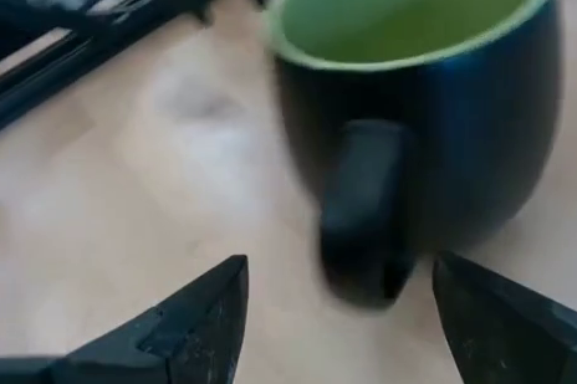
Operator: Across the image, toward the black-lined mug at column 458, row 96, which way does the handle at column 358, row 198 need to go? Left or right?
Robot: Right
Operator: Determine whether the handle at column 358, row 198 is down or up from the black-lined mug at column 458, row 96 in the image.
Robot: Down
